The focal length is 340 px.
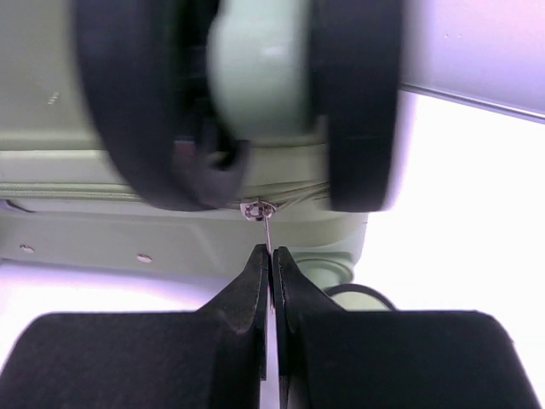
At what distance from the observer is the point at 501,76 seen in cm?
38.4

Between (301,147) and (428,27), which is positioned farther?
(428,27)

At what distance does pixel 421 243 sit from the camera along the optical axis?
26.0 centimetres

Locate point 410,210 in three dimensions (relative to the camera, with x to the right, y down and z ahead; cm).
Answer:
(11.4, 0.0, 28.3)

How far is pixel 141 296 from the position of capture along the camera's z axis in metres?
0.254

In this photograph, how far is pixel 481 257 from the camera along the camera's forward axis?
9.74 inches

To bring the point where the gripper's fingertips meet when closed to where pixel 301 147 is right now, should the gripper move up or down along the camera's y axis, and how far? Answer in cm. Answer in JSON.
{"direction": "up", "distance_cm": 4.0}

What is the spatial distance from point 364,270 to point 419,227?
0.063 m

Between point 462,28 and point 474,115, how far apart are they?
0.105m

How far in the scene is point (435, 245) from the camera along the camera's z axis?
0.844 feet

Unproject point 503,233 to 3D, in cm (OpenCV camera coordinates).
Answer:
(17.9, 1.8, 26.0)

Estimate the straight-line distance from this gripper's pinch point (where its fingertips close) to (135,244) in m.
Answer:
0.096

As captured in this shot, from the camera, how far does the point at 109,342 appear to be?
1.34 inches

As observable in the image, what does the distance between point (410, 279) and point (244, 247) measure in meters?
0.136

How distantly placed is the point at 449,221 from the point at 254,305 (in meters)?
0.237

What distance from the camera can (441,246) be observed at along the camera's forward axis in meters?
0.256

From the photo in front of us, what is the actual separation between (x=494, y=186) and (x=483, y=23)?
0.654 feet

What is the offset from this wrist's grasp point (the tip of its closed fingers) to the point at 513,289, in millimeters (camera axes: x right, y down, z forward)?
(167, 33, 81)

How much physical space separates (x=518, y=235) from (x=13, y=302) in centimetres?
39.3

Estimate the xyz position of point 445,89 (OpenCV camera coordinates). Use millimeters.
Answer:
(221, -155, 431)

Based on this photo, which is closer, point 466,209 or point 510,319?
point 510,319

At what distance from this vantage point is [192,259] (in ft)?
0.659

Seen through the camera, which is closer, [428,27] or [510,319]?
[510,319]

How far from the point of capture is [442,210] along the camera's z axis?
28.0 cm

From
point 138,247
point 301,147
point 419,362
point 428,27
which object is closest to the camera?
point 419,362

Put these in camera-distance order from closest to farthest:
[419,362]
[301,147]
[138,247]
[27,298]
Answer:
1. [419,362]
2. [301,147]
3. [138,247]
4. [27,298]

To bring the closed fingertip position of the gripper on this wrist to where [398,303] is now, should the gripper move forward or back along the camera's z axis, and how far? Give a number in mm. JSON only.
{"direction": "forward", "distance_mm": 81}
